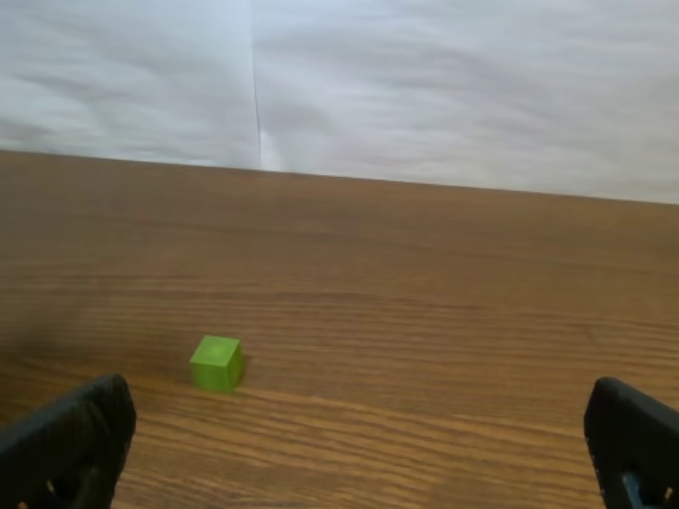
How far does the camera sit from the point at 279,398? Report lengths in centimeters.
about 31.4 cm
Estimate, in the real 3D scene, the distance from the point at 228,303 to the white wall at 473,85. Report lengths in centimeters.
about 38.9 cm
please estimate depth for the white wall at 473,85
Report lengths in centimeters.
about 55.8 cm
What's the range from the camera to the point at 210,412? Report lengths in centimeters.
about 30.5 cm
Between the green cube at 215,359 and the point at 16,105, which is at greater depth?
the point at 16,105
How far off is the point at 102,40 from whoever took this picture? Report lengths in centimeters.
about 61.5 cm
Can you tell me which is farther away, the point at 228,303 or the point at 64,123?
the point at 64,123
